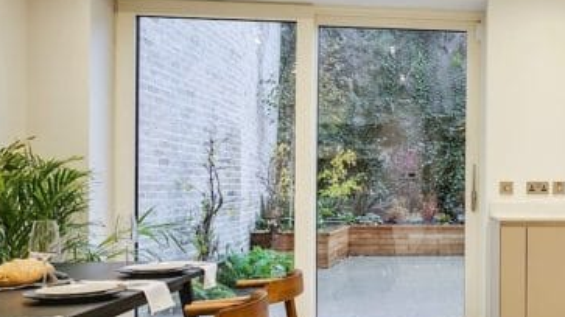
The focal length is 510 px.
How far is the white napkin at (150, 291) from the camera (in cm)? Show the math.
Endpoints: (93, 282), (166, 282)
Real size: about 23.6 cm
Size in the image = 166 - 93 = 73 px
Depth = focal length * real size / size in the image = 510 * 23.6 / 73 = 164.9 cm
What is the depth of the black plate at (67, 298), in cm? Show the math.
Endpoints: (24, 298), (119, 294)
Real size: about 26.8 cm
Size in the image = sqrt((119 - 24)^2 + (298 - 294)^2) = 95 px
Depth = focal length * real size / size in the image = 510 * 26.8 / 95 = 143.9 cm
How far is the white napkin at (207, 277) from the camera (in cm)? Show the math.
Endpoints: (168, 262), (217, 265)
Real size: about 19.7 cm
Size in the image = sqrt((217 - 168)^2 + (265 - 262)^2) = 49 px
Depth = focal length * real size / size in the image = 510 * 19.7 / 49 = 205.0 cm
